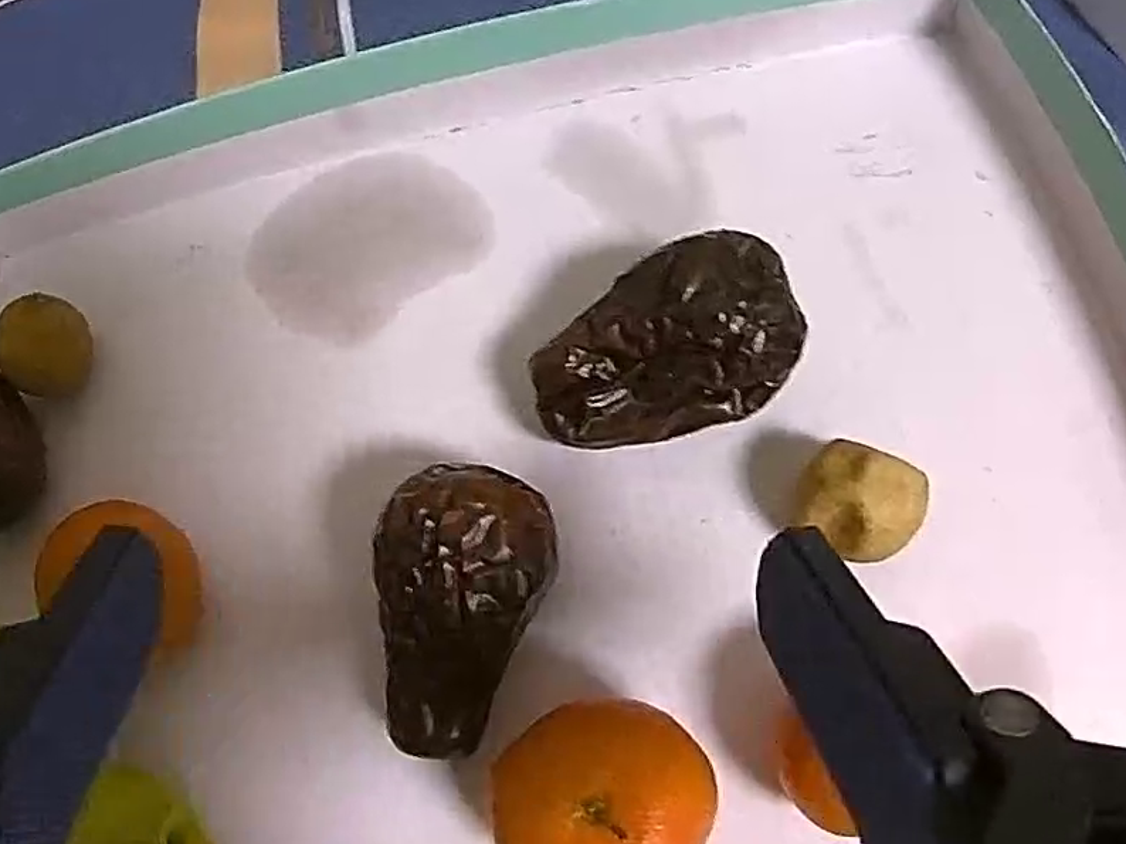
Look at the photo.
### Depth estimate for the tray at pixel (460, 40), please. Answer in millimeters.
Looks like 200 mm.

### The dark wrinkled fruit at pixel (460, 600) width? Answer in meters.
Around 0.028 m, I'd say.

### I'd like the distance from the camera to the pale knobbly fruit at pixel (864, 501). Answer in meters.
Maybe 0.142 m.

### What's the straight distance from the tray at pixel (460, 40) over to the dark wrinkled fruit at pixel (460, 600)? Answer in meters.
It's about 0.127 m.

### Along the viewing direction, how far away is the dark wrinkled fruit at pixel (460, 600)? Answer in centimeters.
14.2 cm.

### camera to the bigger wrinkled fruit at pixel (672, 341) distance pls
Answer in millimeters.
About 156 mm.

